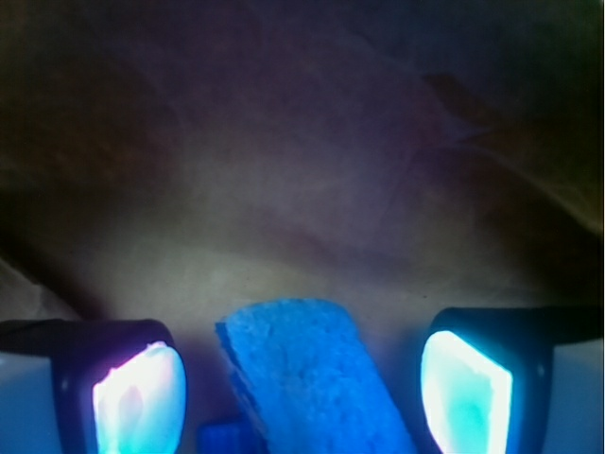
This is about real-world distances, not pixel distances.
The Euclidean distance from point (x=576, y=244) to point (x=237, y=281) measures 9.5 cm.
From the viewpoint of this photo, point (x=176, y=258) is 8.6 cm away.
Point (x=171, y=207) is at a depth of 8.8 cm.
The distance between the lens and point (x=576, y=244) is 8.0 cm.
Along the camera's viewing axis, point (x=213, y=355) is 8.1 cm out.
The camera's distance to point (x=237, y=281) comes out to 8.4 cm.
